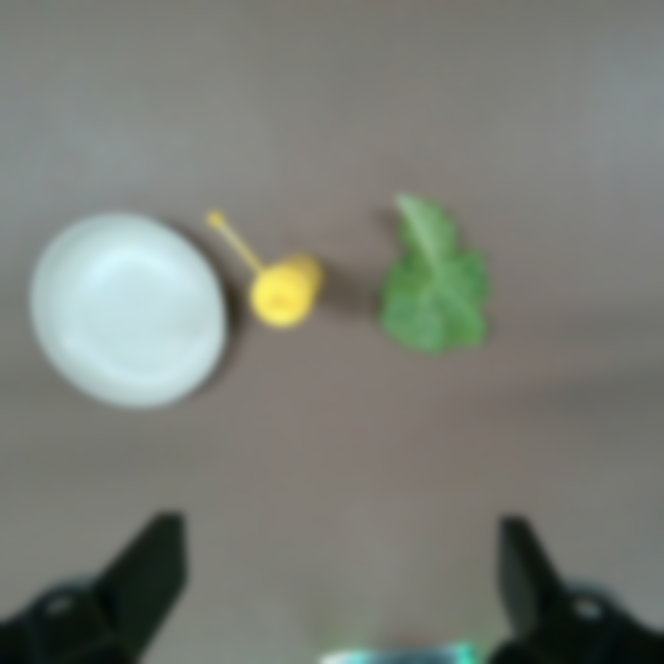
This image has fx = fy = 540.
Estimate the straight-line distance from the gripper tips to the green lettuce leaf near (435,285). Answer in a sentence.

The green lettuce leaf near (435,285) lies roughly 39.7cm from the fingertips.

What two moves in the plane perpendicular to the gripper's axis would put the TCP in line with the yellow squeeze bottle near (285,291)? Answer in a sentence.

The in-plane displacement between the gripper axis and the yellow squeeze bottle near (285,291) amounts to 6.2cm to the left and 6.3cm up.

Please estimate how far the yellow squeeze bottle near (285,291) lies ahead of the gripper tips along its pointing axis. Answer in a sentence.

Measured along the approach axis, the fingertips are short of the yellow squeeze bottle near (285,291) by 26.1cm.

